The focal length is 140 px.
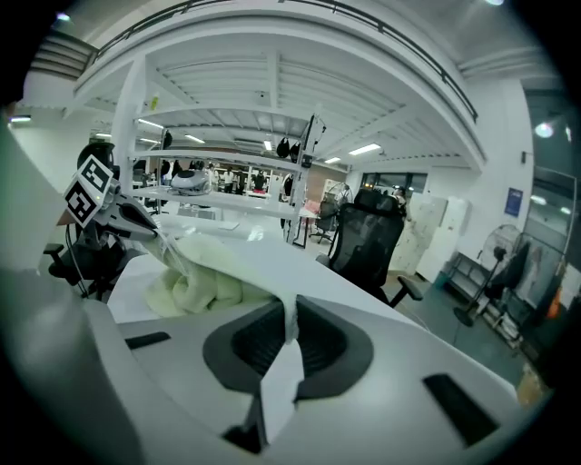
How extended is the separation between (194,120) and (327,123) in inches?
104.08

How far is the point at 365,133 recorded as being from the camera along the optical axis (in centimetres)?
231.4

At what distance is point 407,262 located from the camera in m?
2.443

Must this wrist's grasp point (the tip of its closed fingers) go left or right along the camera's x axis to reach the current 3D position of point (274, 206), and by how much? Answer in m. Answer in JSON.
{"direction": "left", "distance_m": 0.173}

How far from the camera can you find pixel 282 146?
4.797 feet

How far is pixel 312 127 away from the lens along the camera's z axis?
0.922 meters

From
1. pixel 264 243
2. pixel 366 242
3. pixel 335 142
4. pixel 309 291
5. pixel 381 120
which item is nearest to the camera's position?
pixel 309 291

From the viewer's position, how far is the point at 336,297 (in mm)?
360

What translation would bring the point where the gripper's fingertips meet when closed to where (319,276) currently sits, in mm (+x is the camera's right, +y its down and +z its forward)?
(98, 106, 340)

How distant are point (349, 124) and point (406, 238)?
279.1 cm

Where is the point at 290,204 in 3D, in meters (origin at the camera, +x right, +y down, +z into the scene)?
(-0.030, -0.312, 1.684)

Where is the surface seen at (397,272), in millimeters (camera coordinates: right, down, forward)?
(2142, 865, 2333)

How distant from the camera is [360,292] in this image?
0.390 m

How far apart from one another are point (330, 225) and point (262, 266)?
9.801 ft

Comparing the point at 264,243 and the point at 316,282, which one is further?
the point at 264,243

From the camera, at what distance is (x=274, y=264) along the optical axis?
0.464m

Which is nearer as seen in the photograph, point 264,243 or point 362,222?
point 264,243

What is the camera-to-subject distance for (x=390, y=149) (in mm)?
2816

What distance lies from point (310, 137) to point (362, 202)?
0.651 meters

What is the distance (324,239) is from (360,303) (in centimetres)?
345.3

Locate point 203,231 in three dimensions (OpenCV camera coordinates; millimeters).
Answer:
(-949, 15, 1316)

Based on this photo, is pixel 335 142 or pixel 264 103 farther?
pixel 335 142

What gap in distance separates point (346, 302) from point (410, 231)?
3.277 meters

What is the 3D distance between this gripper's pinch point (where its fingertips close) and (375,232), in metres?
1.039

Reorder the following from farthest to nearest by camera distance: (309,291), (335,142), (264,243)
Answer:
(335,142) → (264,243) → (309,291)

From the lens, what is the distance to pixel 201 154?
2.959ft

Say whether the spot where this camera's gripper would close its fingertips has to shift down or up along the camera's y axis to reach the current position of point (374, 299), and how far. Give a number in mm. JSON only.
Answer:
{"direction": "down", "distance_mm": 166}
